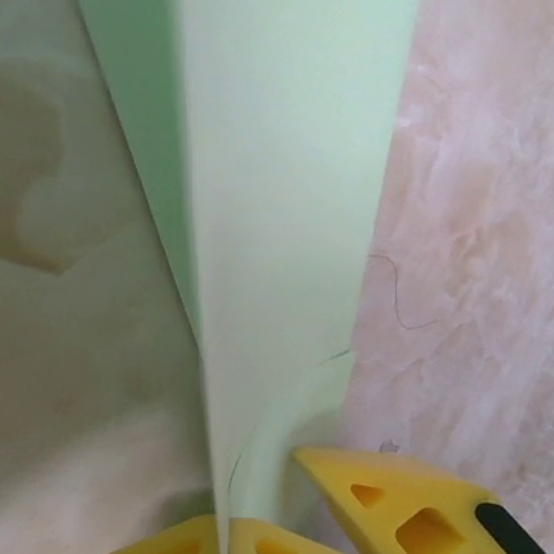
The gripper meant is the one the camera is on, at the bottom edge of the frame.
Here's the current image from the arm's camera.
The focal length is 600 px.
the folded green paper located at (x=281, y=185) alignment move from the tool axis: 0.01 m to the right, 0.04 m up
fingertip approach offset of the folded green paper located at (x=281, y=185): 0.05 m
